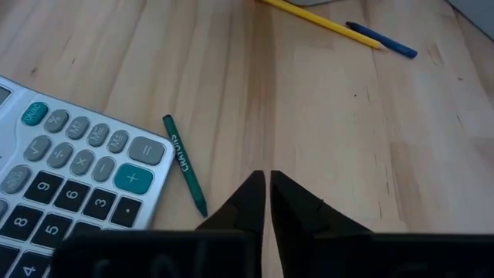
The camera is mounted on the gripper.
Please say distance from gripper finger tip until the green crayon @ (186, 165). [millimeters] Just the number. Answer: 99
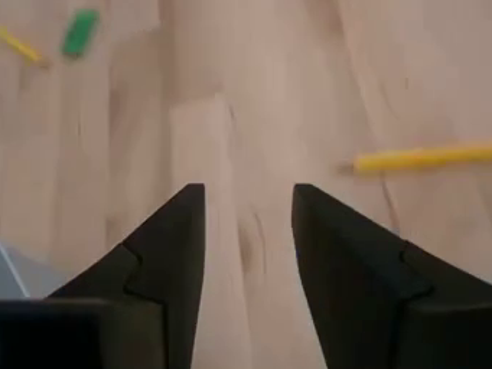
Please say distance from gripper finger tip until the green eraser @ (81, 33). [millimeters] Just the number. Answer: 346
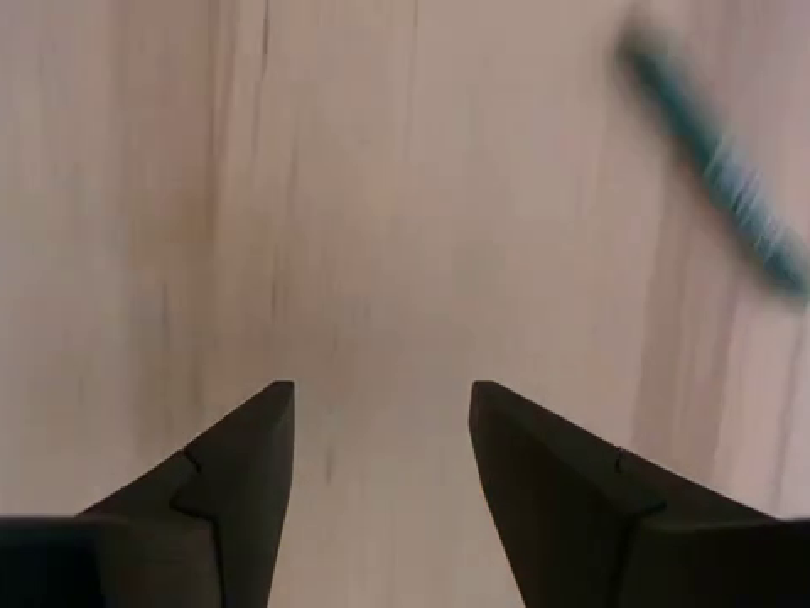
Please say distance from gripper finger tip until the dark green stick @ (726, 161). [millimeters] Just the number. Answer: 110
